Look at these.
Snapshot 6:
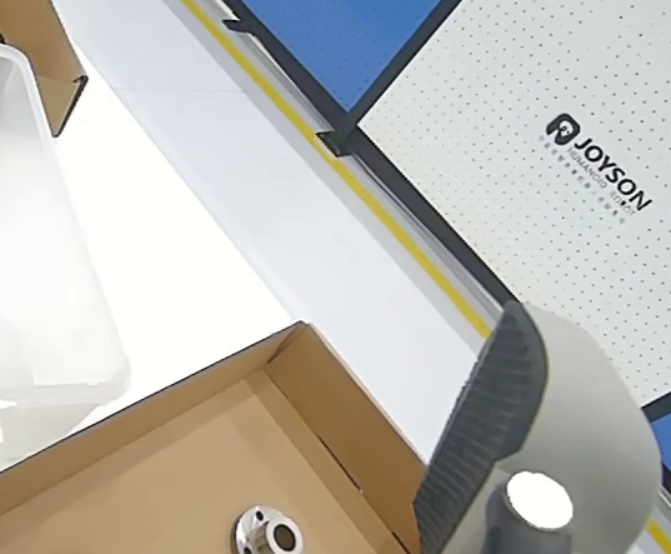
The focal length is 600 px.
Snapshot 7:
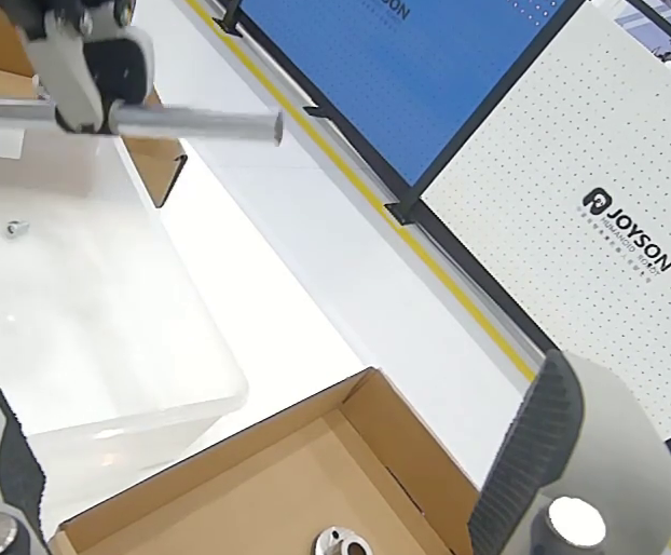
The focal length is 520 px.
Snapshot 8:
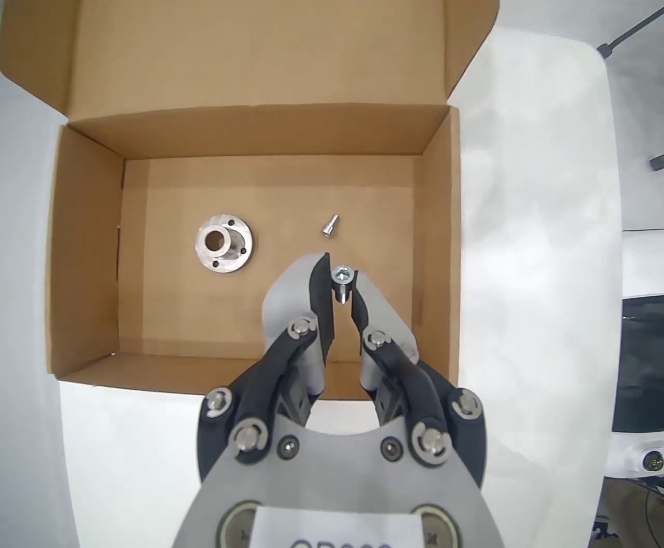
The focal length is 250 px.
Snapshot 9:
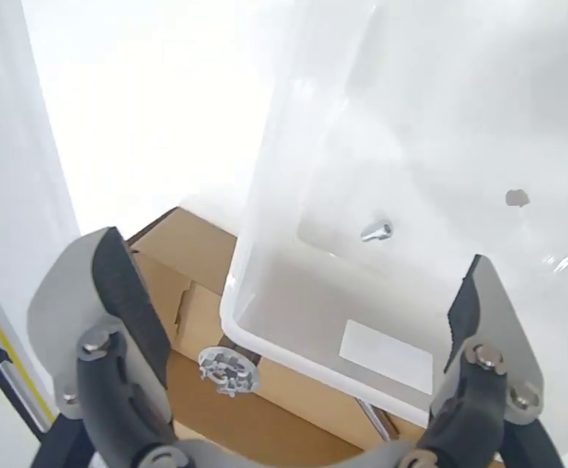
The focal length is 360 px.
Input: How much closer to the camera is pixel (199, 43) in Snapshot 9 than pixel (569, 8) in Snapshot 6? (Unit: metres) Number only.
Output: 0.99
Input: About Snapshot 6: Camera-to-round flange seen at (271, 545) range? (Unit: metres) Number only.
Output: 0.37
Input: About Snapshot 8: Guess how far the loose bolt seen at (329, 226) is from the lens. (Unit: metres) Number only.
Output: 0.23
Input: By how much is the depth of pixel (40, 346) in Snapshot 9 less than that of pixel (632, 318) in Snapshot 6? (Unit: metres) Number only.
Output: 1.30
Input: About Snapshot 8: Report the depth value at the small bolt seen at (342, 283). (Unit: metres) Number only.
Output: 0.12
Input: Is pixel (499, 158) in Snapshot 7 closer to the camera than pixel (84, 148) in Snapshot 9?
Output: No.
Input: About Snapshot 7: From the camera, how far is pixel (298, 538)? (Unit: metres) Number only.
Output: 0.37
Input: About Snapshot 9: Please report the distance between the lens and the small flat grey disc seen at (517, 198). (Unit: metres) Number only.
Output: 0.21
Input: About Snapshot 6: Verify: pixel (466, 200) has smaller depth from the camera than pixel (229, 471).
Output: No.
